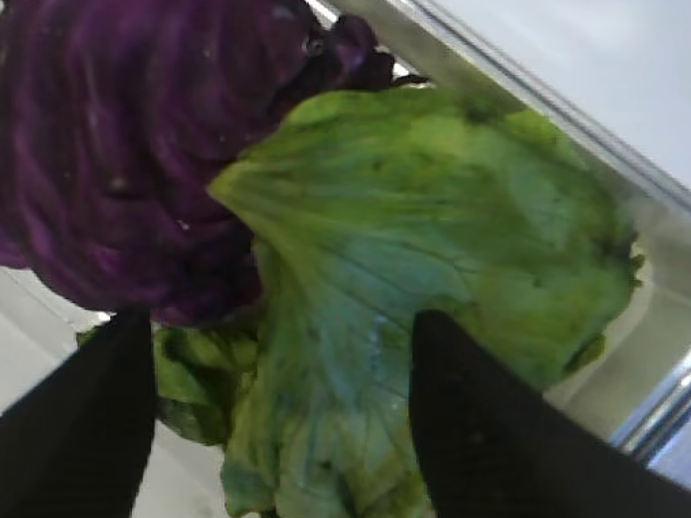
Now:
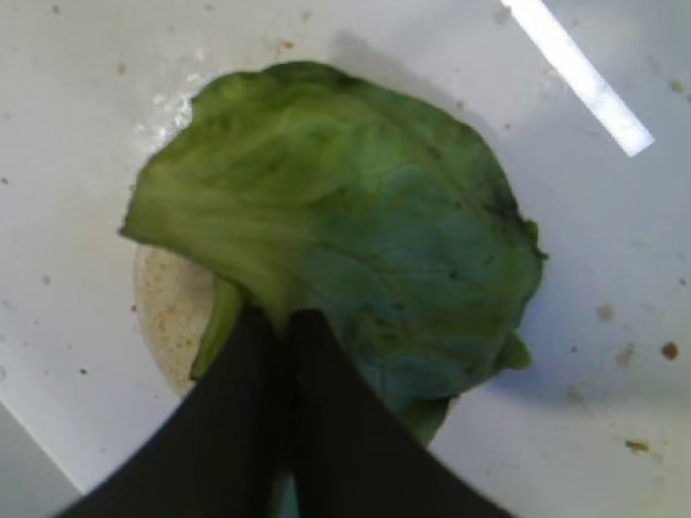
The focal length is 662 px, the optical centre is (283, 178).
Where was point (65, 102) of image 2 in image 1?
out of view
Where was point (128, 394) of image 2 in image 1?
out of view
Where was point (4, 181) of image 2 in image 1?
out of view
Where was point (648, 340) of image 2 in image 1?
out of view
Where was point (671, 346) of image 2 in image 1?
out of view
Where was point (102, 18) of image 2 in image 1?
out of view
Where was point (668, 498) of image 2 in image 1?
out of view
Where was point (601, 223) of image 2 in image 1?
out of view
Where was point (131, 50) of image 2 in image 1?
out of view
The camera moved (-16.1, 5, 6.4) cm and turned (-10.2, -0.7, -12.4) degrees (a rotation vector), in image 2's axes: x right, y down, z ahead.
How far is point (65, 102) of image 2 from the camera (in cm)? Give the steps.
Same point in image 1: out of view, so can't triangulate
Estimated depth ≈ 17.4 cm
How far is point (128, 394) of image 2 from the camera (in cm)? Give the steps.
Same point in image 1: out of view, so can't triangulate
Estimated depth ≈ 18.8 cm
